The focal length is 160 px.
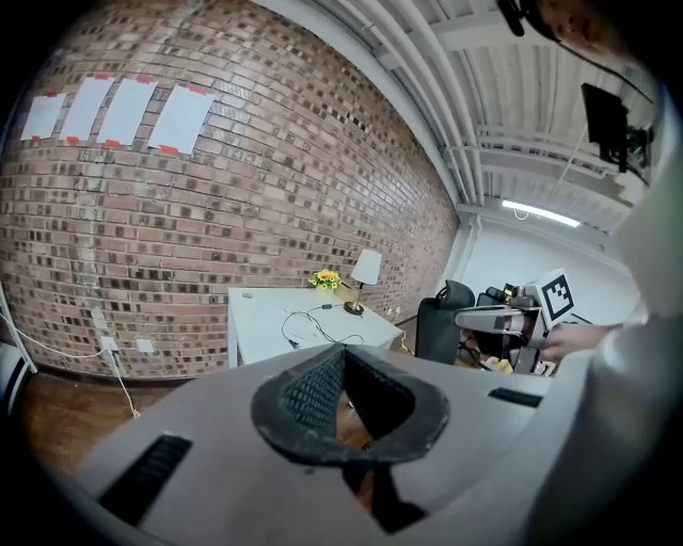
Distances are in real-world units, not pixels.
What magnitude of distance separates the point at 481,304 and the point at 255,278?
323.0cm

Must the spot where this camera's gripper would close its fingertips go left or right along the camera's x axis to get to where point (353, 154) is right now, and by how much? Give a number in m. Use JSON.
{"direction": "right", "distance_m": 0.063}

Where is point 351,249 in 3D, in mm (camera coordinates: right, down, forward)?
(66, -145, 1252)

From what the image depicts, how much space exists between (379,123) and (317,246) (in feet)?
3.539

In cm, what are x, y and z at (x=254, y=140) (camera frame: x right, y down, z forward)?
(-41.7, -60.0, 58.4)

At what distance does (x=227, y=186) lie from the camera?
0.594 metres

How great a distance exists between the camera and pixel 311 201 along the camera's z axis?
2.940ft

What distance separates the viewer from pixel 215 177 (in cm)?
54.5

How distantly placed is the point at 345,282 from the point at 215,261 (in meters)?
0.943

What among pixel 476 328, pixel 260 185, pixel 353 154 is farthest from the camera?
pixel 353 154

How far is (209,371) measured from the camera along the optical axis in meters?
0.777

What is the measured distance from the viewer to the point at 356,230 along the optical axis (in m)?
1.223

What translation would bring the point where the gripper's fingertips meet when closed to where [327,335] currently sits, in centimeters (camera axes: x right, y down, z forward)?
(-7.6, 23.4, 53.5)

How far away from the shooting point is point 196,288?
2.092 feet

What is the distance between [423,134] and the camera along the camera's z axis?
1348 mm

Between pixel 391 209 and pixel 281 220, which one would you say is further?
pixel 391 209

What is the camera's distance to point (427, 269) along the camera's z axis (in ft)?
8.730

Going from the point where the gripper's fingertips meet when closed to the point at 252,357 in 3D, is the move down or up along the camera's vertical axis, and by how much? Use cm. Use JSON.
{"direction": "down", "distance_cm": 21.9}

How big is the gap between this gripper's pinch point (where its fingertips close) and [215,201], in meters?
0.830

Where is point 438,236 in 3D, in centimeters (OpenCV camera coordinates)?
(163.5, -53.8, 251.8)

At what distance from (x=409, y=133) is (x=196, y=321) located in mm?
2217

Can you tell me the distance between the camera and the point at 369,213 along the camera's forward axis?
1.251 m

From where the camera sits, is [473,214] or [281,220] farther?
[473,214]

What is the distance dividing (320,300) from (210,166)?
0.903 meters

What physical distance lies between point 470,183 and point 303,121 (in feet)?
8.303

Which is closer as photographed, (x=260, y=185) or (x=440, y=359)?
(x=260, y=185)

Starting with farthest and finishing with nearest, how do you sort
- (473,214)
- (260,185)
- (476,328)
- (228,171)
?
(473,214) → (260,185) → (228,171) → (476,328)
